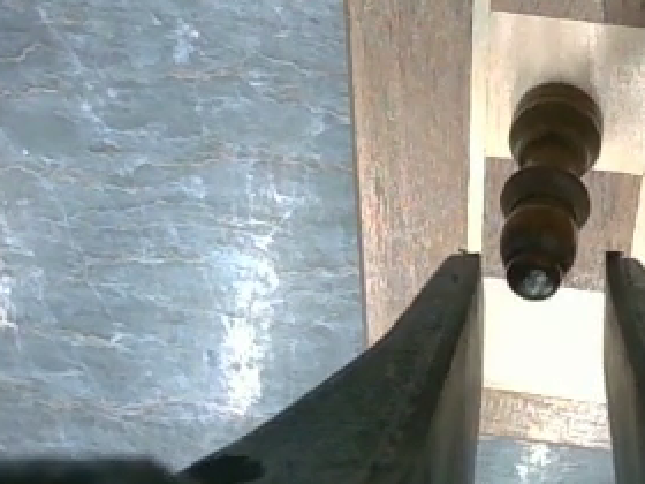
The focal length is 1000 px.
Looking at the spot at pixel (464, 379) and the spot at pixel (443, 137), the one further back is the spot at pixel (443, 137).
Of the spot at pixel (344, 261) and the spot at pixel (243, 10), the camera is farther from the spot at pixel (344, 261).
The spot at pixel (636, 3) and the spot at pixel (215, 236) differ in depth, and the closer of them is the spot at pixel (636, 3).
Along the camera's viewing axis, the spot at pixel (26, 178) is 26.1 centimeters out.
